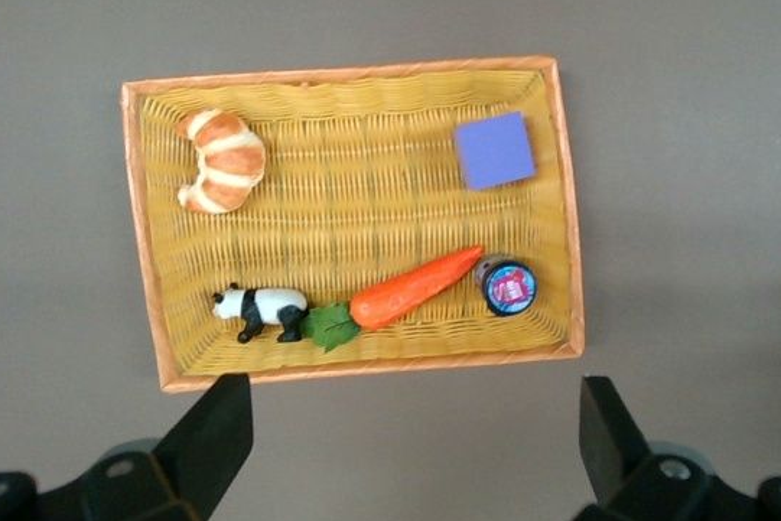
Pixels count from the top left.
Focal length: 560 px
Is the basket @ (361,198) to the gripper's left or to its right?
left

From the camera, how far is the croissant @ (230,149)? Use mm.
512 millimetres

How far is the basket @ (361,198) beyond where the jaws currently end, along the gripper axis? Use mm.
407 millimetres

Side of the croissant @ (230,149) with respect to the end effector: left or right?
left

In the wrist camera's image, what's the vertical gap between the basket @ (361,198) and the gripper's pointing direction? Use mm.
26 millimetres up

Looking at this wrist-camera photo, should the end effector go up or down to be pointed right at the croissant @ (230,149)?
up

